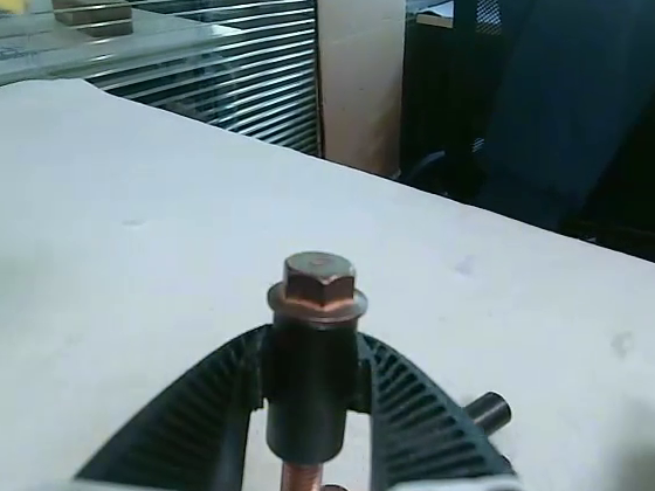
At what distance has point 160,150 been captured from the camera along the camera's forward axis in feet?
1.800

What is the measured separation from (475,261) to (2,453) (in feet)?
1.060

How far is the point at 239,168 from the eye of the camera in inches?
20.66

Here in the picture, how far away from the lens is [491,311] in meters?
0.355

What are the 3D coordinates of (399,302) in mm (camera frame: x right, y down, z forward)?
(49, 39, 357)

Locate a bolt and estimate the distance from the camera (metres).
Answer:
(317,290), 0.116 metres

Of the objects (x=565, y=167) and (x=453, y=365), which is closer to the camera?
(x=453, y=365)

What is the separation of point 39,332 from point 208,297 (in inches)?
4.01

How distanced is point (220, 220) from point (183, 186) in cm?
7.2

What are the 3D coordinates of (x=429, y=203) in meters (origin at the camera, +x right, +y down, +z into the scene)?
(0.095, -0.038, 0.490)

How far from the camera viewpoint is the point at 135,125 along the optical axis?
0.606 metres

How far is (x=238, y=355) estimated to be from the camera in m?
0.118

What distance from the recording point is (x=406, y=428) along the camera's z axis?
0.311 ft

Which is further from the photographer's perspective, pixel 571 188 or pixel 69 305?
pixel 571 188

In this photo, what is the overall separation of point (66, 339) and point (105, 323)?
0.024 metres

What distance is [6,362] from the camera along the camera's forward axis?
0.967ft

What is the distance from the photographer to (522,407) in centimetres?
28.6

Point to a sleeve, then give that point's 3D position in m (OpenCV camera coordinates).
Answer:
(307, 415), at (-0.005, 0.040, 0.123)

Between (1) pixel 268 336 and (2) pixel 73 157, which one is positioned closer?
(1) pixel 268 336
